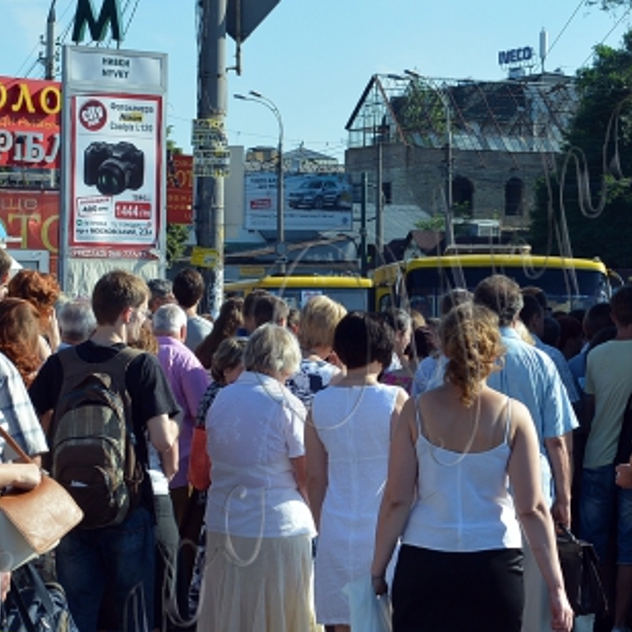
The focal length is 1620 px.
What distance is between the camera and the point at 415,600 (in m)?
5.74

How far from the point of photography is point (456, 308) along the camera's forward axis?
583cm

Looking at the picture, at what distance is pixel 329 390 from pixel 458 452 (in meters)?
1.10

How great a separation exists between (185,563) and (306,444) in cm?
249

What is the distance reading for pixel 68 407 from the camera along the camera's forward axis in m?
6.42

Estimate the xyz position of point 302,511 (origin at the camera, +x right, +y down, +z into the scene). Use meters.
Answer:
(-0.06, 0.83, 6.87)

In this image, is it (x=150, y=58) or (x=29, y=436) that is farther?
(x=150, y=58)

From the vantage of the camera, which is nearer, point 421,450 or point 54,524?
point 54,524

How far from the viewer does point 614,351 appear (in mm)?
9409

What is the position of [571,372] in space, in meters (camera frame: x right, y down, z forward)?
(1.63, 0.36, 10.31)

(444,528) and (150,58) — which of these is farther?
(150,58)

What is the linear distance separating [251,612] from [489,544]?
1480mm

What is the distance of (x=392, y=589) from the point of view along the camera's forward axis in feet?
19.2

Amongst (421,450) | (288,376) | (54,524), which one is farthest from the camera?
(288,376)

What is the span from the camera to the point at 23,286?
6.89 meters

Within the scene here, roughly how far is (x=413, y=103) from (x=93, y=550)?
1746 cm

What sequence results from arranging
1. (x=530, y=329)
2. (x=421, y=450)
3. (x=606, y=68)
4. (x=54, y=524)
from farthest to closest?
(x=606, y=68)
(x=530, y=329)
(x=421, y=450)
(x=54, y=524)

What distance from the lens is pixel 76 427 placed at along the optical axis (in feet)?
21.0

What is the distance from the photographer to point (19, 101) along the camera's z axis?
45495 mm

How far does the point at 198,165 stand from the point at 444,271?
8.42 ft

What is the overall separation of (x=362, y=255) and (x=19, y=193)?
44.9 ft

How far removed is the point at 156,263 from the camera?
13.4 meters

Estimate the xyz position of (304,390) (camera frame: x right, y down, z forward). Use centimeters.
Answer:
(-6, 39, 848)
